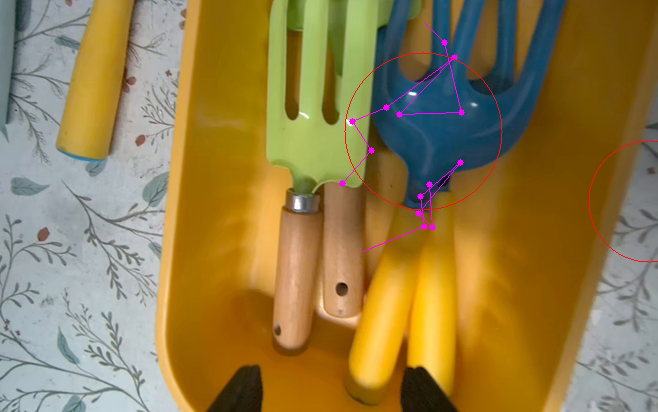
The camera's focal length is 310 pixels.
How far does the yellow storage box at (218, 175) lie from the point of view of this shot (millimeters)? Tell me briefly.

Close to 156 mm.

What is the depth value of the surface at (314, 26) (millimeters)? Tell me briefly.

152 mm or so.

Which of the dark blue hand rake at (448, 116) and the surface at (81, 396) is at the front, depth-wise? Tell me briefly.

Looks like the dark blue hand rake at (448, 116).

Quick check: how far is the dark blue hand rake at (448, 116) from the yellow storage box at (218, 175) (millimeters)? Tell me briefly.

About 115 mm, straight-line.

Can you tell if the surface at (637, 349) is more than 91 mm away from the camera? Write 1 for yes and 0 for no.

1

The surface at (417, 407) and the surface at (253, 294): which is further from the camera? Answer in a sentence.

That's the surface at (253, 294).

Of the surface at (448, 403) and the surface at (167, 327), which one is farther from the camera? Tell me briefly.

Probably the surface at (167, 327).

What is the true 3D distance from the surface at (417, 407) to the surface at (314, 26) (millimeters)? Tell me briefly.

approx 152 mm

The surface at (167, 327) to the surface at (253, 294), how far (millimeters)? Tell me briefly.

Close to 62 mm.

